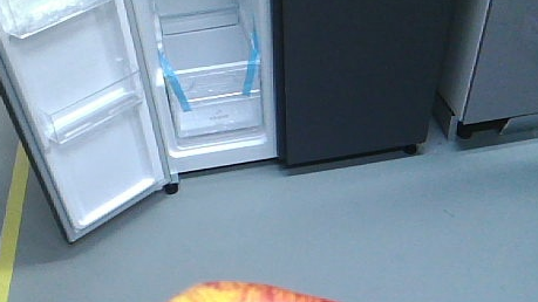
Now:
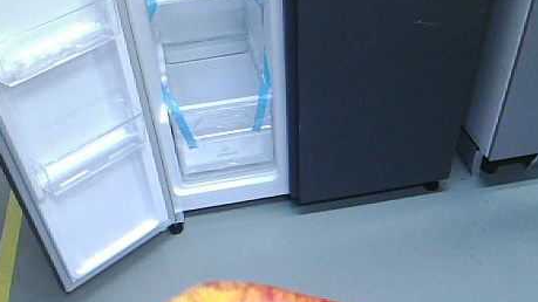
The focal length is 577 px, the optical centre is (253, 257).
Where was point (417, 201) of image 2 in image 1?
[397, 164]
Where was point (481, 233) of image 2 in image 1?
[455, 191]
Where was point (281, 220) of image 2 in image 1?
[271, 182]
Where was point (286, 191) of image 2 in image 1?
[274, 154]
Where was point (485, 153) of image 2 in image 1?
[460, 118]
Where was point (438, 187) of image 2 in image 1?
[417, 151]
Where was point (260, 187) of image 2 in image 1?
[250, 150]
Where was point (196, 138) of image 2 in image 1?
[189, 101]
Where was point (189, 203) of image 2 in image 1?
[183, 165]
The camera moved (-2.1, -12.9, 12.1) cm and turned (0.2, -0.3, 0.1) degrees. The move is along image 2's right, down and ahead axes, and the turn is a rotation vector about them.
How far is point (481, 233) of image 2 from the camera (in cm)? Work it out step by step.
Same point in image 1: (455, 191)
Lens distortion: small
Without the rotation = (455, 191) rotated by (-0.2, 0.3, -0.1) degrees = (458, 193)
Shift in y = 193 - 233 = -40 px
Pixels from centre = 193 - 257 = -64 px
Depth = (focal length * move down - pixels from centre * move ahead) / shift = (577 * (-12.9) - (-64) * 12.1) / (-40) = (-7443.3 - (-774.4)) / (-40) = -6668.9 / (-40) = 166.7 cm
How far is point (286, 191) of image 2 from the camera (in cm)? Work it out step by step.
Same point in image 1: (274, 154)
Lens distortion: small
Without the rotation = (274, 154) rotated by (-0.2, 0.3, -0.1) degrees = (277, 156)
Shift in y = 156 - 191 = -35 px
Pixels from centre = 156 - 257 = -101 px
Depth = (focal length * move down - pixels from centre * move ahead) / shift = (577 * (-12.9) - (-101) * 12.1) / (-35) = (-7443.3 - (-1222.1)) / (-35) = -6221.2 / (-35) = 177.7 cm
